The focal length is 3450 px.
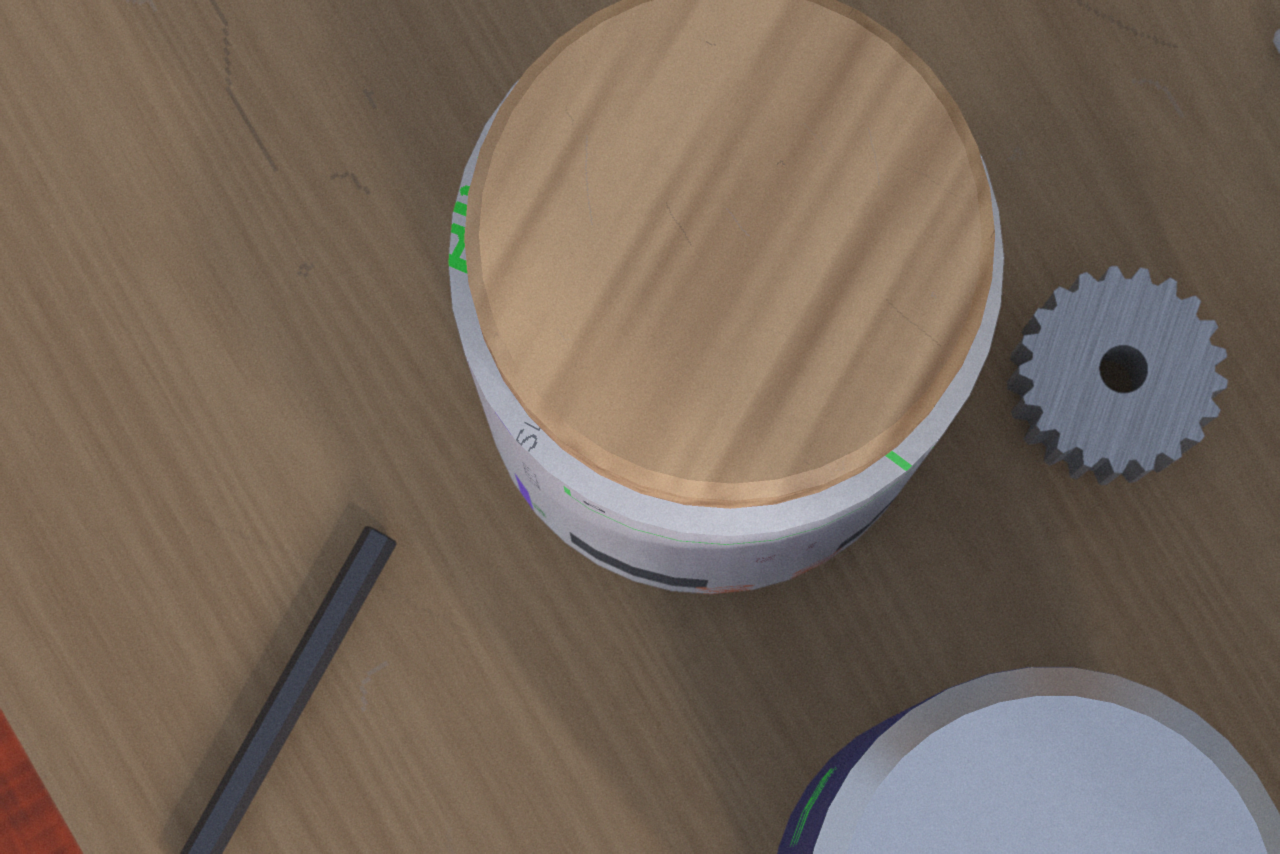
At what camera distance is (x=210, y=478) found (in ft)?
1.914

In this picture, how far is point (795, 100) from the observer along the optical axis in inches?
17.92

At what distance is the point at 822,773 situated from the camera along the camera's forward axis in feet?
1.803

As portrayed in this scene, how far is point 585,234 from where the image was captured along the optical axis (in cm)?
45.3

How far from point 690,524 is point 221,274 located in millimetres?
149

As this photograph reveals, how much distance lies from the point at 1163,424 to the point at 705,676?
0.087 meters

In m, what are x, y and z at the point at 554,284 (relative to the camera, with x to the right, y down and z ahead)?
(-0.011, -0.019, 0.452)

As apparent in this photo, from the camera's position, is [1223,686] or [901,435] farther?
[1223,686]

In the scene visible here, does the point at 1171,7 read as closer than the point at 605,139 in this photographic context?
No

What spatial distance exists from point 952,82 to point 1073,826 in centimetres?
17.6

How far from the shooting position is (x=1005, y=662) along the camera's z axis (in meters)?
0.580

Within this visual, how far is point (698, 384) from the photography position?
0.451 meters

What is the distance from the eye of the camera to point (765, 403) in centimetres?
45.0

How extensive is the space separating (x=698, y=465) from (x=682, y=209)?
1.33 inches

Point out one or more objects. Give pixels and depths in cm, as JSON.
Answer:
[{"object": "jar", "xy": [723, 283], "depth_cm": 45.2}]

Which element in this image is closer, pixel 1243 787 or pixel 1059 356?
pixel 1243 787

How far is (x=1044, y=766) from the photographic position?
456 mm

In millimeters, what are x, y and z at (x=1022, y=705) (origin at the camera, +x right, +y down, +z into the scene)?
(51, 37, 457)
